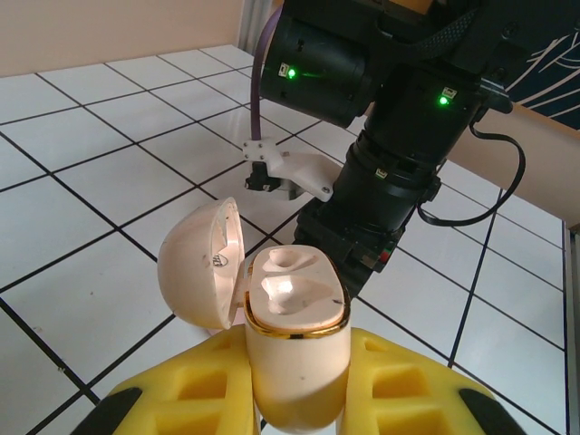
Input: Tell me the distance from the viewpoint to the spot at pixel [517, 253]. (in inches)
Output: 18.0 inches
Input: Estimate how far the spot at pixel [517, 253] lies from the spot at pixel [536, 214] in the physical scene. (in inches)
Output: 5.6 inches
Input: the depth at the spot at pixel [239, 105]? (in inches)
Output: 22.0 inches
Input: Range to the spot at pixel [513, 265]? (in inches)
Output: 17.2 inches
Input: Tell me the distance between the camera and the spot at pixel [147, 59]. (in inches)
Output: 23.4 inches
